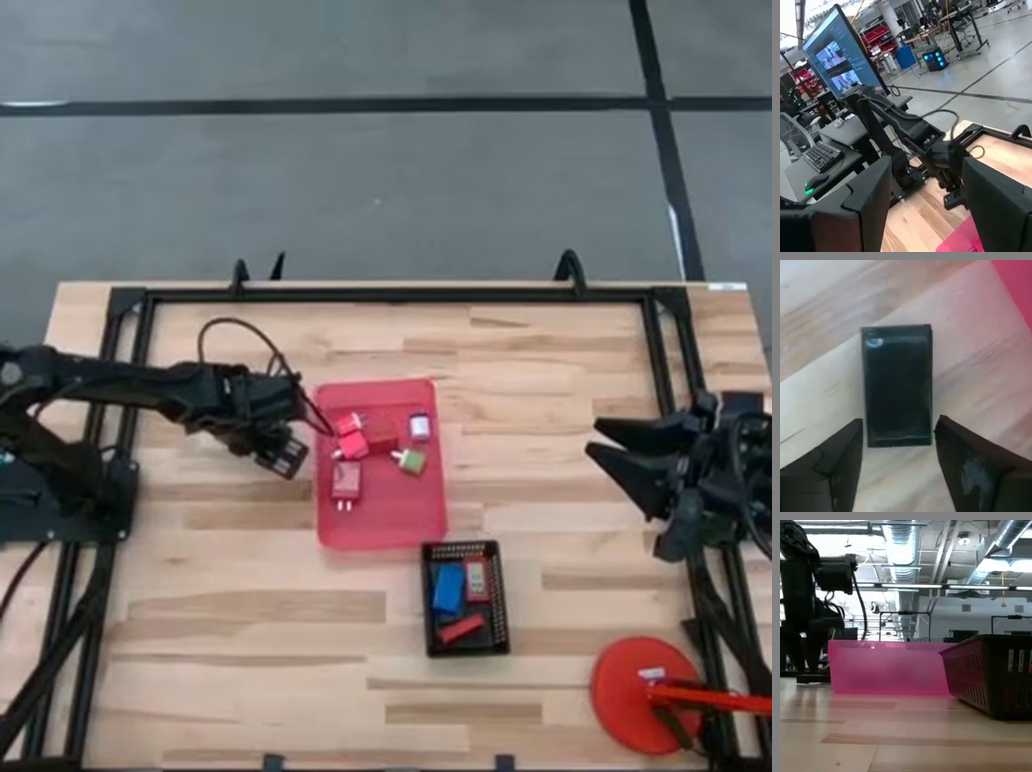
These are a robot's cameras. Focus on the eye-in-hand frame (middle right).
(1) How much more forward travel do the fingers need to be level with the small black block @ (x=897, y=386)?
Solution: 0.7 centimeters
(2) The small black block @ (x=897, y=386) relative to the end effector axis, up/down, as seen from the wrist camera?
Solution: up: 1.9 centimeters
(3) Determine the left-right offset of the small black block @ (x=897, y=386) from the fingertips.
Solution: left: 0.2 centimeters
